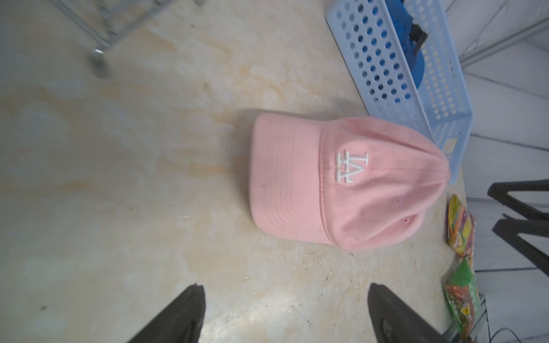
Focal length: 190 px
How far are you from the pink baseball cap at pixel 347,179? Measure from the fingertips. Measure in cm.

13 cm

